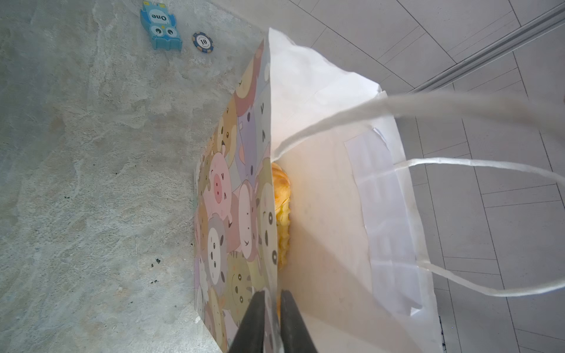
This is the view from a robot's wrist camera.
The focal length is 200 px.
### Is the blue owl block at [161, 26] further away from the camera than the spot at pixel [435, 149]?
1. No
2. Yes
1. No

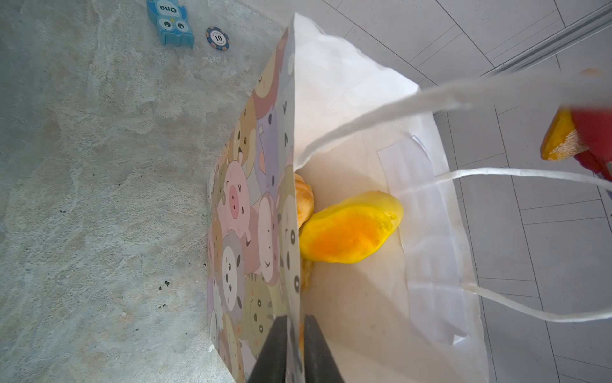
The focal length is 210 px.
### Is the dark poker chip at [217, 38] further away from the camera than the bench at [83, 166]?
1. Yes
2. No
1. Yes

